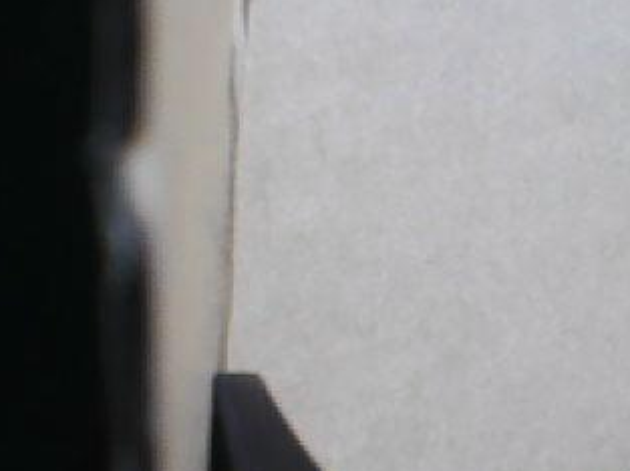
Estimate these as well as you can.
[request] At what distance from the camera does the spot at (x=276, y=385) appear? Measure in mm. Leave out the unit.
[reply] 146
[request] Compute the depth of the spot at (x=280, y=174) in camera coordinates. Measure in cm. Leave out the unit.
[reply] 13.2
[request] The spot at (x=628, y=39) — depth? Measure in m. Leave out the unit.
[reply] 0.168
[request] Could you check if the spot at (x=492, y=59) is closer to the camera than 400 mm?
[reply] yep
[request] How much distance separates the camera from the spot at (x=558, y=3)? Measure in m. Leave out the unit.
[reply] 0.155
